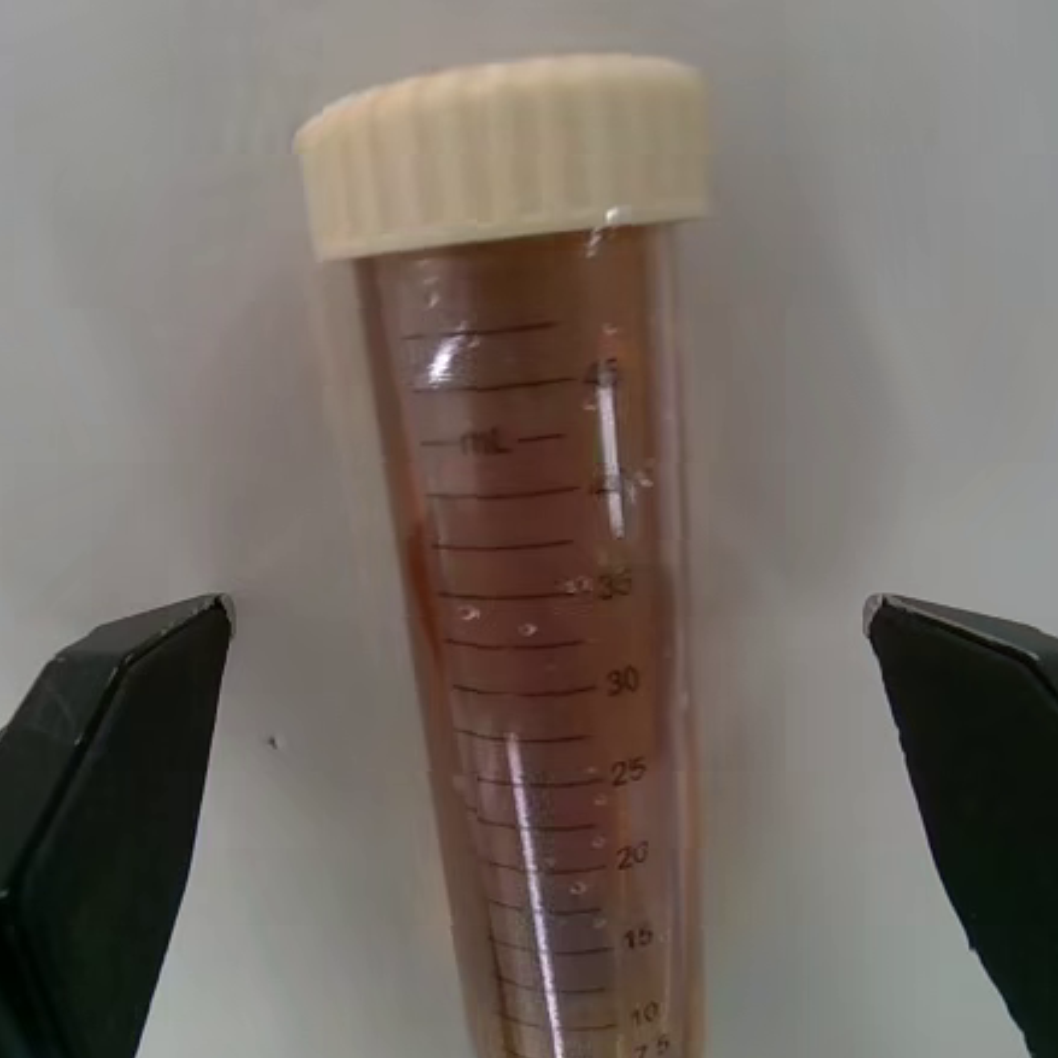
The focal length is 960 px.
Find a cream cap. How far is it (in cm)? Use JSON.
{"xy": [555, 143], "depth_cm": 7.2}
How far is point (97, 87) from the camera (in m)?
0.09
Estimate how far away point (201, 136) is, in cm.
9.3
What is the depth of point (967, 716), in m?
0.08
